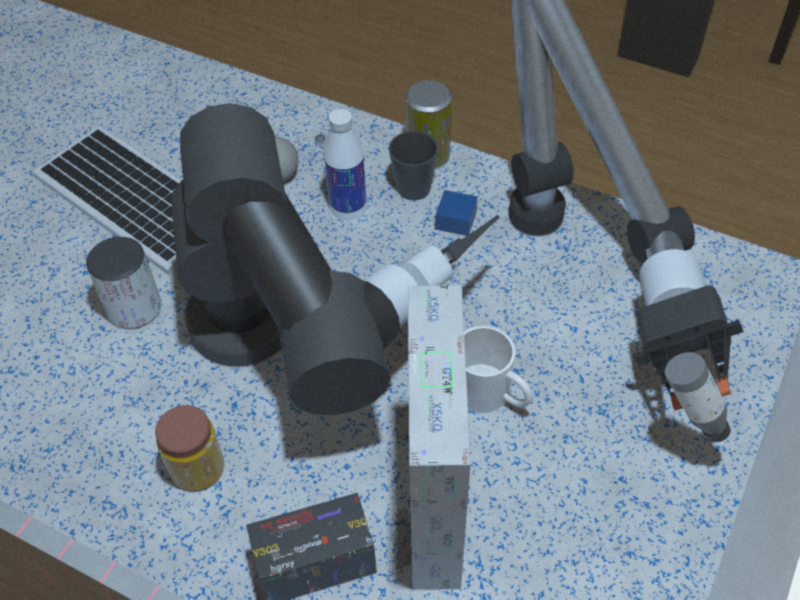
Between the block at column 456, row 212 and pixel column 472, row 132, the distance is 1.1 meters.
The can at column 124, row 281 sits 1.2 meters from the camera.
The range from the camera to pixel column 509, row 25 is 2.7 meters.
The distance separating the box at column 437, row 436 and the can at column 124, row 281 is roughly 0.5 meters.
